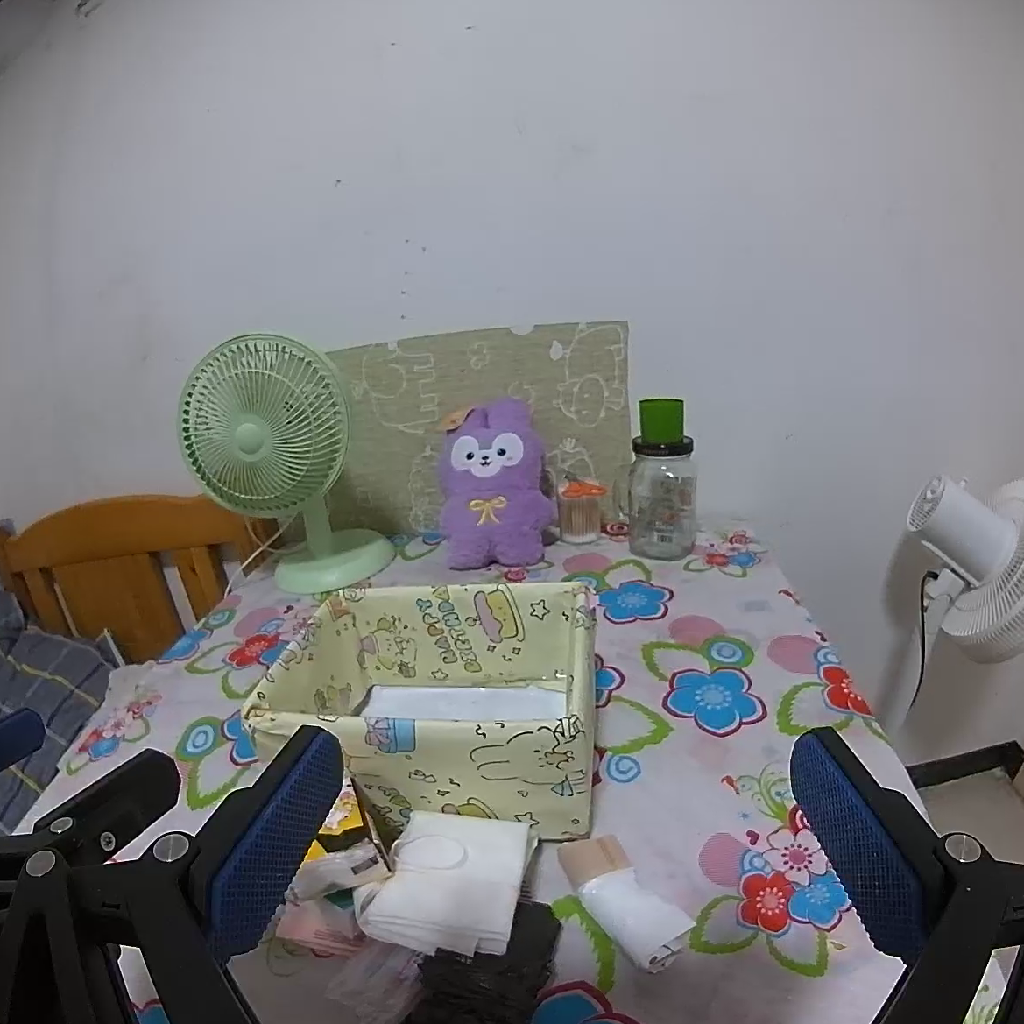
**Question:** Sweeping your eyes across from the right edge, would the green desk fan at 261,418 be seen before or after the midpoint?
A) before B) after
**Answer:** B

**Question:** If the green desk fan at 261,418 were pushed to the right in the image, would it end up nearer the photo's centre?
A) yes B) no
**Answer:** A

